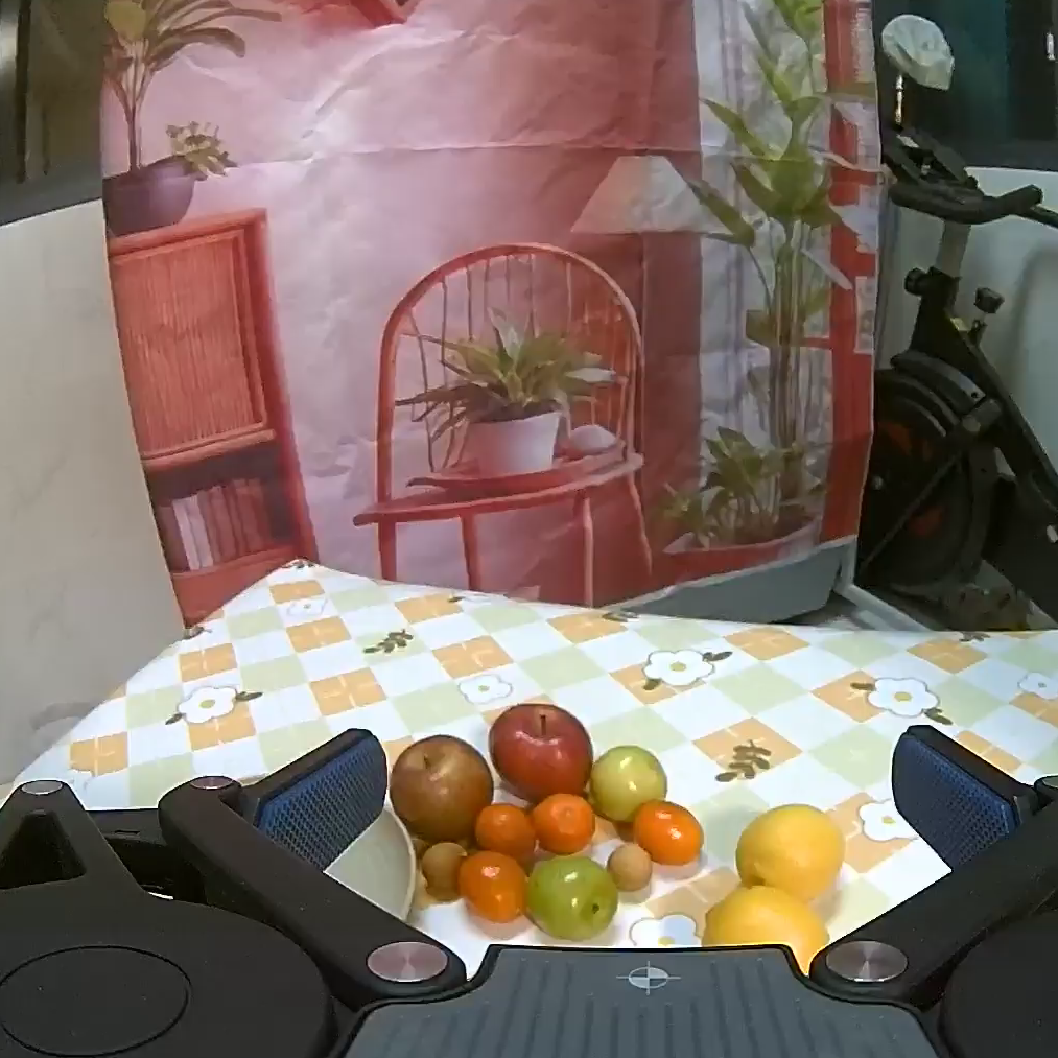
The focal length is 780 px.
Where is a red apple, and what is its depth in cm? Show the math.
Pixel: (538, 746)
Opposite edges: (491, 757), (590, 743)
Apparent span = √((590 − 491)² + (757 − 743)²) = 100 px
True span ≈ 6.5 cm
Depth = focal length × true span ÷ apparent span = 780 × 6.5 ÷ 100 = 50.7 cm
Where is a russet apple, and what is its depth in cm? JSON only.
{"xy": [440, 779], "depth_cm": 45.0}
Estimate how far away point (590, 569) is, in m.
1.337
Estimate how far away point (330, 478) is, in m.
1.053
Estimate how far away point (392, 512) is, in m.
1.127
